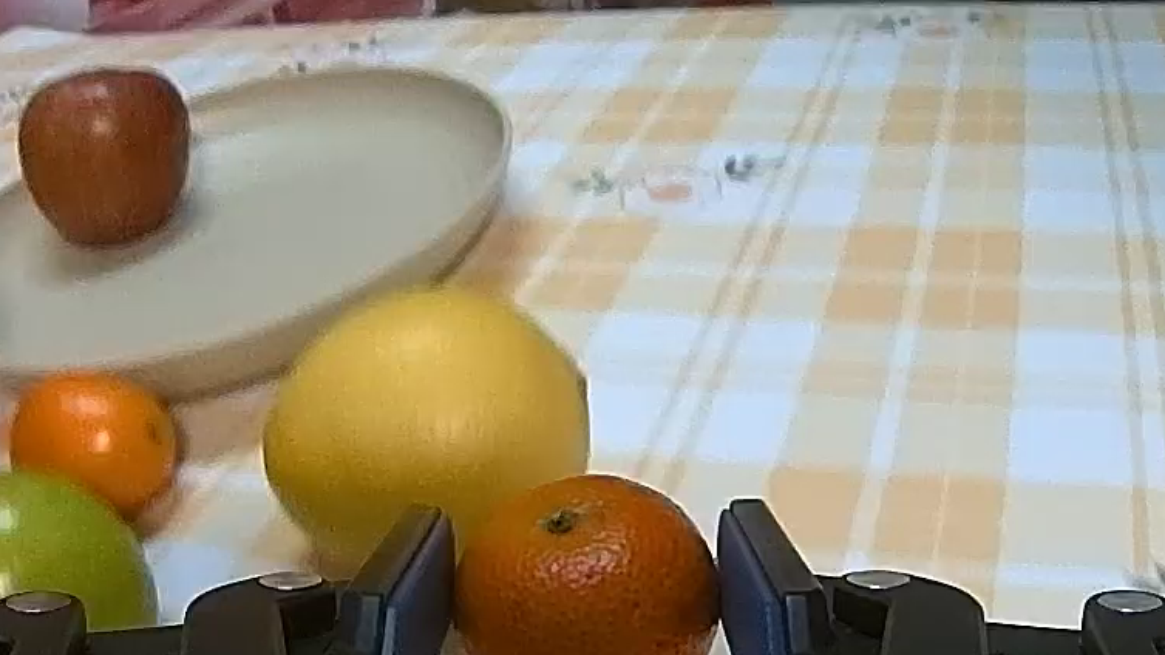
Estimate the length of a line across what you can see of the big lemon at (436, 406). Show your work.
Actual size ≈ 6.0 cm
Endpoints: (278, 494), (555, 341)
Apparent size = √((555 − 278)² + (494 − 341)²) = 316 px
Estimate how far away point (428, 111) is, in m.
0.400
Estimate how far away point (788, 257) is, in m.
0.316
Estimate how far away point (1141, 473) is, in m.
0.215
